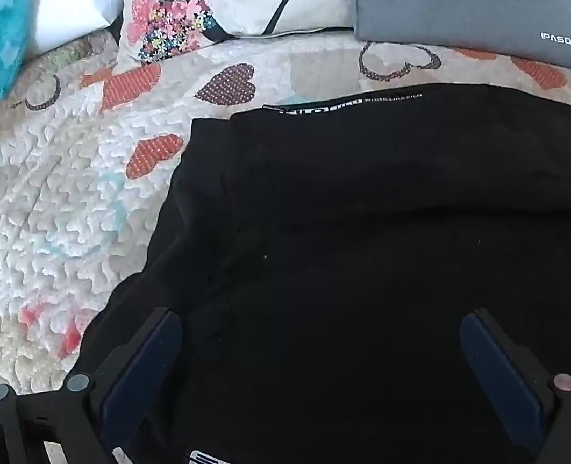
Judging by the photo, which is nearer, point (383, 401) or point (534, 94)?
point (383, 401)

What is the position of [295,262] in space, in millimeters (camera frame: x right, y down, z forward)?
(6, 17, 183)

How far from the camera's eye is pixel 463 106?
24.0 centimetres

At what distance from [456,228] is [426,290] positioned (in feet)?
0.146

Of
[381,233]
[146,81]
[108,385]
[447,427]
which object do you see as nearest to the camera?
[108,385]

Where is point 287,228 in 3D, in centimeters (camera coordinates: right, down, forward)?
(0.1, -0.2, 19.5)

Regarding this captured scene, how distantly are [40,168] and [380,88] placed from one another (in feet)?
1.254

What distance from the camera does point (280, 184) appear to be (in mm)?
204

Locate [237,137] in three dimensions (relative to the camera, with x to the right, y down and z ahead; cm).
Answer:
(-4.0, -7.6, 26.0)

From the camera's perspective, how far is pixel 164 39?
0.384 m

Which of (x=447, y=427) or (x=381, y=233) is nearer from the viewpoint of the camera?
(x=447, y=427)

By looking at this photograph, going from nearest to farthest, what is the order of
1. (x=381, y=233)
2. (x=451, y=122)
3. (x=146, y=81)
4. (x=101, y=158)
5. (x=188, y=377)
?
(x=188, y=377), (x=381, y=233), (x=451, y=122), (x=101, y=158), (x=146, y=81)

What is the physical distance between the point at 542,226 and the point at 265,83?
0.305m

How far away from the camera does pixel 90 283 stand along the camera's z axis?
0.206 m

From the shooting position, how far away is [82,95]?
0.367m

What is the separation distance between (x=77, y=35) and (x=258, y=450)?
27.53 inches

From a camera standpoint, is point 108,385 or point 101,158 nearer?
point 108,385

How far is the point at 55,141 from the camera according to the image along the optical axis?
12.80 inches

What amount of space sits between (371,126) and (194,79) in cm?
23.7

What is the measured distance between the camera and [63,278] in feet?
0.693

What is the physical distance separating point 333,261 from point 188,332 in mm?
87

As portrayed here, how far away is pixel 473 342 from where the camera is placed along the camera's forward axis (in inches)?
3.57

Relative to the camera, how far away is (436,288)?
0.516ft
